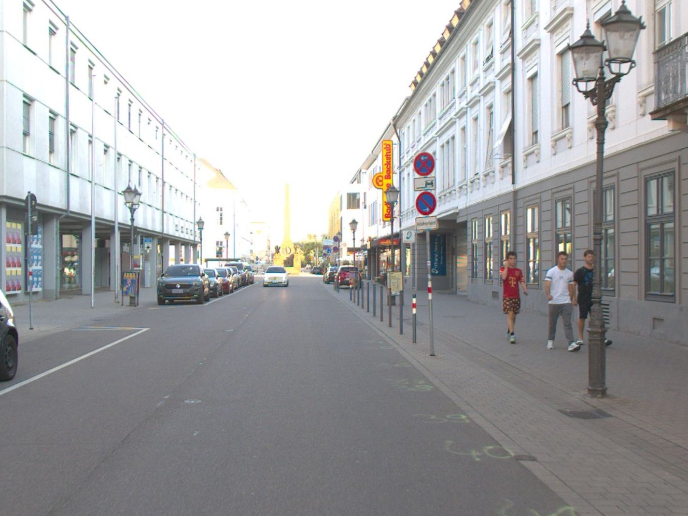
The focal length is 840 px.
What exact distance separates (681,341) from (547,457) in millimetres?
10174

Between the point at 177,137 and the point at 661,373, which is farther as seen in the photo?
the point at 177,137

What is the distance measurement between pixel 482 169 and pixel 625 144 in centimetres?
1437

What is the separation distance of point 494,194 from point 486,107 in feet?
12.2

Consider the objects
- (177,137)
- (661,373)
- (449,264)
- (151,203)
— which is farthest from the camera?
(177,137)

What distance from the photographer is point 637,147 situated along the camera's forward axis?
706 inches

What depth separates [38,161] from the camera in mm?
31813

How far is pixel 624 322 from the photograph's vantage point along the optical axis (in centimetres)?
1870

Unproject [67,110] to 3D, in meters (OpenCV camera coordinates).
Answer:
(-11.92, -6.04, 35.88)

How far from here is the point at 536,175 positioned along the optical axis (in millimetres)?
25462

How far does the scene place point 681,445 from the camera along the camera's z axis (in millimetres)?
7540

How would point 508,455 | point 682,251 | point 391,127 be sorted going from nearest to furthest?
point 508,455
point 682,251
point 391,127

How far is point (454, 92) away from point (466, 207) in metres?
5.81

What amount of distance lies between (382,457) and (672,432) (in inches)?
122

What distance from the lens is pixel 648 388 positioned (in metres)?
10.7

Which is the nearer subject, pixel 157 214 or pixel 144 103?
pixel 144 103

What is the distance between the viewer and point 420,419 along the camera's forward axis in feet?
28.2

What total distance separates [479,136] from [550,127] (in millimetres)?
9376

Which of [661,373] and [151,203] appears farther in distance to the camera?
[151,203]

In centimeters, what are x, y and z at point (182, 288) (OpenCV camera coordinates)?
(-636, 114, 3278)

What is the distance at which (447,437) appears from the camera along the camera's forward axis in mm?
7619

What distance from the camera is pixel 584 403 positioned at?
9954mm

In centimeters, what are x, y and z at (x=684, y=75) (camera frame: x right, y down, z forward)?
(562, -288, 1395)
